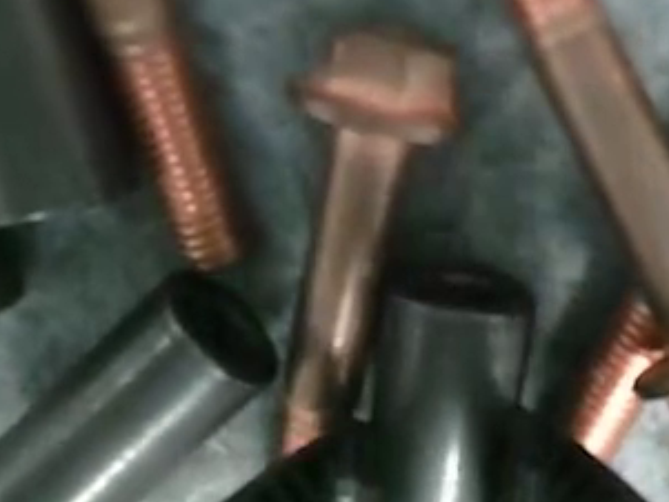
From this vantage point, how far off is the dark sleeve near <450, 367>?
10.8 cm
Which object lies further away from the lens, the spot at pixel <667, 260> or the spot at pixel <25, 300>?
the spot at pixel <25, 300>
Along the viewing direction, how far away is the spot at pixel <661, 436>?
12.3 cm
What distance is the spot at pixel <278, 383> from the camera at?
13.0 cm
Estimate the camera's range to the spot at pixel <590, 372>.
12.0 cm
How far apart, point to point, are the spot at pixel <278, 383> and the dark sleeve near <450, 367>?
3.0 cm
Judge whether the spot at pixel <496, 123> lies more than 19 cm away from the camera. Reply YES or NO.
NO
